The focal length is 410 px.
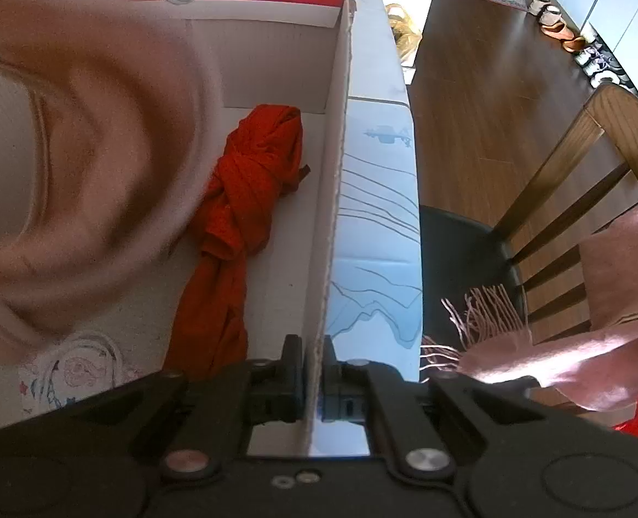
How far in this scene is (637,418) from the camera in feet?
0.885

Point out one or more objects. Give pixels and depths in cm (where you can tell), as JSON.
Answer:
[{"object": "pink felt hat", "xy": [60, 138]}, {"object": "cardboard box", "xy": [336, 181]}, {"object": "red scarf", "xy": [241, 209], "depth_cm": 20.6}, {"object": "chair", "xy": [563, 181]}]

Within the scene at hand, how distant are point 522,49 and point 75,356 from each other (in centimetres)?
217.4

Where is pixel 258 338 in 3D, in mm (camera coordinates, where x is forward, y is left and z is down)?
(218, 33, 43)

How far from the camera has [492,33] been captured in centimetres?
169.9

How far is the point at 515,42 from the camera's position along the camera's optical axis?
1.694 metres

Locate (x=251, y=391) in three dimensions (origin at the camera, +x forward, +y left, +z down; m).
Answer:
(0.088, 0.015, 0.030)

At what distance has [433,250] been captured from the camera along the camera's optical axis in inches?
26.12

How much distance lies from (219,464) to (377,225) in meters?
0.218

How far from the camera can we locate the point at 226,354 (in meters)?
0.187

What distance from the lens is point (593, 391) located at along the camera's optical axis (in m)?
0.373

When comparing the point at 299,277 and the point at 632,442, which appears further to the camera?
the point at 299,277

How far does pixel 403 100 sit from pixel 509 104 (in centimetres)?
140.3

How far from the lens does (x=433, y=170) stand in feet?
4.048

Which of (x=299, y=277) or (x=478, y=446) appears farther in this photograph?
(x=299, y=277)

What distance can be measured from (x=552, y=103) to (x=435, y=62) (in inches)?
22.05

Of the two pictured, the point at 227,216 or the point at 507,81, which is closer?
the point at 227,216

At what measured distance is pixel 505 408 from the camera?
0.072 meters
